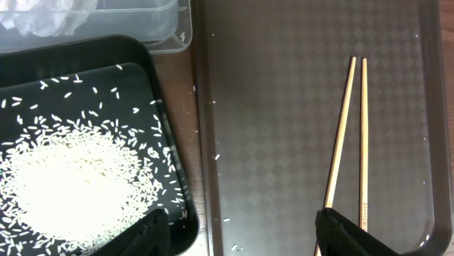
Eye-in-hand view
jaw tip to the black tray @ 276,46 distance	217 millimetres
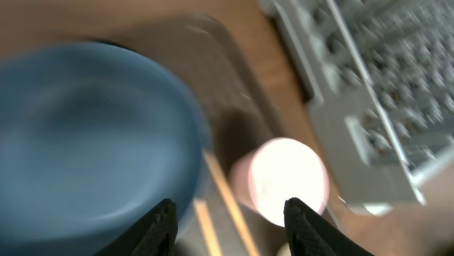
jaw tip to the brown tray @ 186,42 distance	249 millimetres
